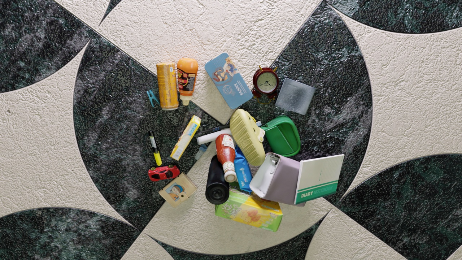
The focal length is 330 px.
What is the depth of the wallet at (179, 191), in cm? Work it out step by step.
Opposite edges: (166, 201), (191, 180)
Real size ≈ 11.2 cm
Size in the image = √((191 - 166)² + (201 - 180)²) = 33 px
Depth = focal length × real size / size in the image = 330 × 11.2 / 33 = 112.0 cm
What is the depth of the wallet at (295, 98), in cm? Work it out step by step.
Opposite edges: (279, 91), (310, 102)
Real size ≈ 10.6 cm
Size in the image = √((310 - 279)² + (102 - 91)²) = 33 px
Depth = focal length × real size / size in the image = 330 × 10.6 / 33 = 106.0 cm
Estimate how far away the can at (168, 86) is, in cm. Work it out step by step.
Opposite edges: (165, 62), (169, 110)
Real size ≈ 15.2 cm
Size in the image = √((169 - 165)² + (110 - 62)²) = 48 px
Depth = focal length × real size / size in the image = 330 × 15.2 / 48 = 104.5 cm
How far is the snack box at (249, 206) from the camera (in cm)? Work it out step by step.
Opposite edges: (215, 205), (279, 224)
Real size ≈ 22.5 cm
Size in the image = √((279 - 215)² + (224 - 205)²) = 67 px
Depth = focal length × real size / size in the image = 330 × 22.5 / 67 = 110.8 cm
